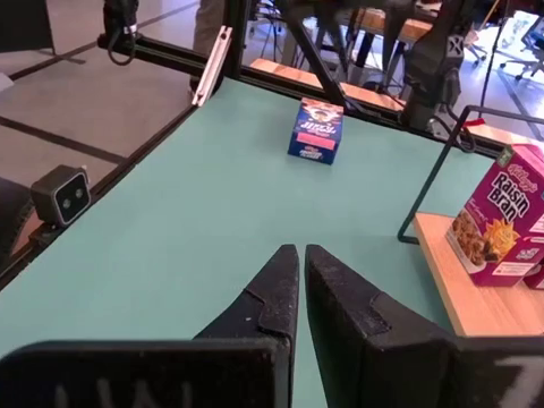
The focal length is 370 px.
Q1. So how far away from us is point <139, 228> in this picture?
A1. about 39.6 cm

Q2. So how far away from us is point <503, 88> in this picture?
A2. about 349.4 cm

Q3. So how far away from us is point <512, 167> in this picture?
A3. about 32.2 cm

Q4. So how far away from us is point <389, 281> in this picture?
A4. about 40.1 cm

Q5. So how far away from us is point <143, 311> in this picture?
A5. about 32.5 cm

